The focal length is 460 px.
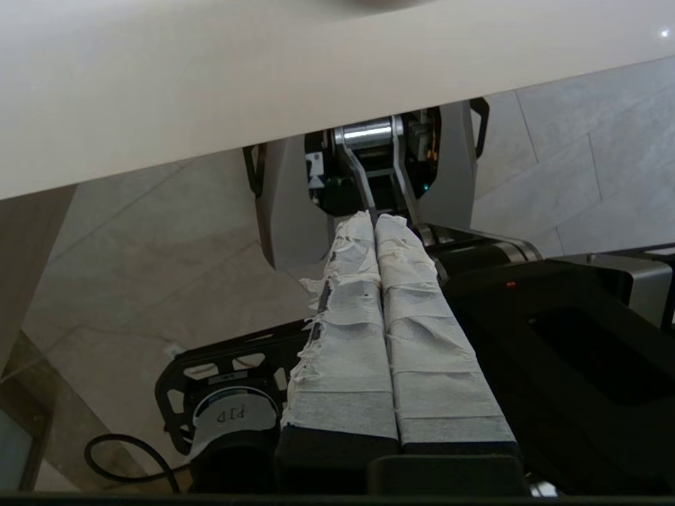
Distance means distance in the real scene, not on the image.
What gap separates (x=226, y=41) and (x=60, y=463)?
229.8 cm

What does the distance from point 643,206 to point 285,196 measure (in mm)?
1304

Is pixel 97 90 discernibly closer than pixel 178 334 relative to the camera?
Yes

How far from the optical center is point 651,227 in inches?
66.67

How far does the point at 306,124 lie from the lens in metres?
0.266

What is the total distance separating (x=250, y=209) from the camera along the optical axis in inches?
51.58

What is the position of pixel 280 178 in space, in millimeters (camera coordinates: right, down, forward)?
(-123, -162, 1002)

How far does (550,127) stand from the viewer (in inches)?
49.53

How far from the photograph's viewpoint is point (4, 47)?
0.678 ft

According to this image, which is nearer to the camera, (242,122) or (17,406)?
(242,122)

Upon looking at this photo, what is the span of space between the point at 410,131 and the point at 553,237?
2.597 feet

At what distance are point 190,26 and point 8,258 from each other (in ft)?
2.273

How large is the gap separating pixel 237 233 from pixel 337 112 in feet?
3.702

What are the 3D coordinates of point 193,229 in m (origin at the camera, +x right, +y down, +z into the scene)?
(-0.408, -0.068, 1.318)

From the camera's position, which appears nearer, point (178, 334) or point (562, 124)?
point (562, 124)

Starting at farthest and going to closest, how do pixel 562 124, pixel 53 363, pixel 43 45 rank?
pixel 53 363, pixel 562 124, pixel 43 45

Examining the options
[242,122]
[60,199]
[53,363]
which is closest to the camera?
[242,122]

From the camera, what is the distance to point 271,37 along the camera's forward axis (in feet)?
0.759

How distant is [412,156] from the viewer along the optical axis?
43.23 inches

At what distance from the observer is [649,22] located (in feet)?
0.912

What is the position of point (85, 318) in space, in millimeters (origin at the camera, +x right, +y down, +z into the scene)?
(-789, 204, 1444)

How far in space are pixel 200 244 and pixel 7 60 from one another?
3.857 ft

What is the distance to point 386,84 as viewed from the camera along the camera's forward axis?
263mm
